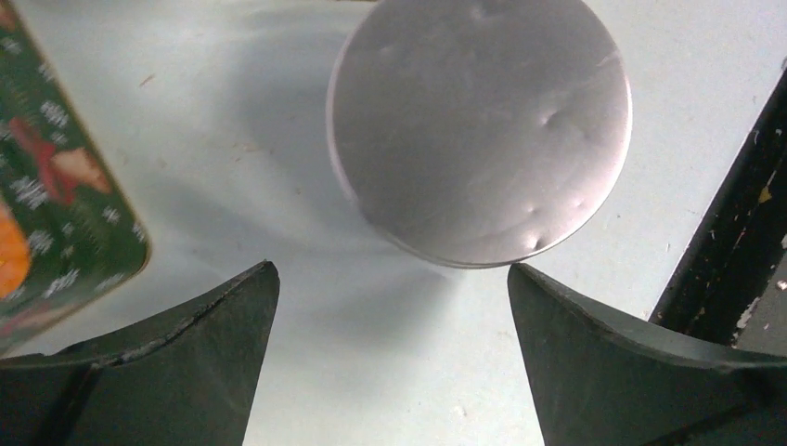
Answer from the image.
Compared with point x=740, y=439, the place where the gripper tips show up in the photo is higher.
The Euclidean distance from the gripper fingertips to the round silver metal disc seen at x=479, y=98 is 7 cm.
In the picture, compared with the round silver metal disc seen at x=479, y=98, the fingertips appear lower.
